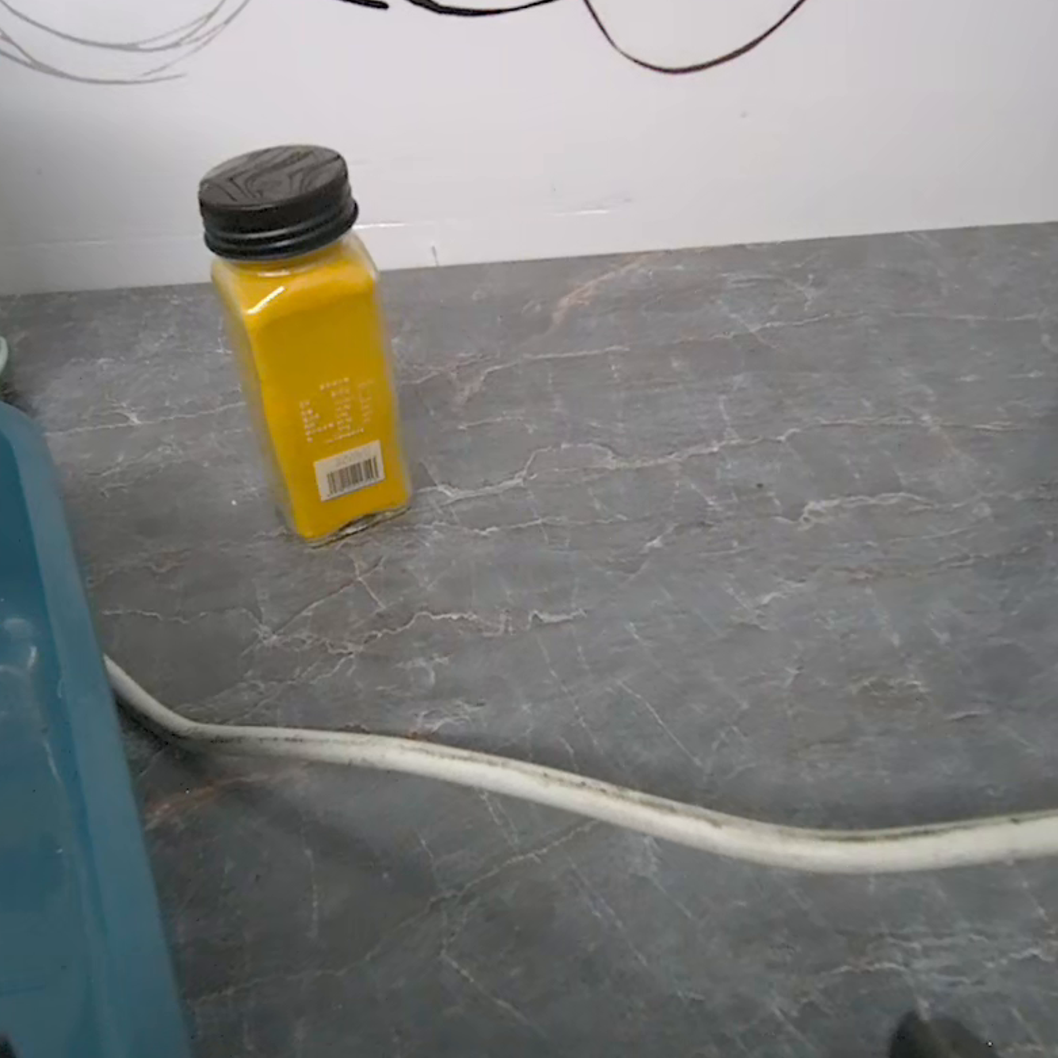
Question: In photo terms, if a rope tied to the yellow spice jar is pulled leftwards, does the yellow spice jar move toward the centre or away from the centre?
Answer: away from the centre

Question: If this photo were printed mirror-reversed across a two-page spread, which page would the yellow spice jar be on, left or right?
Answer: right

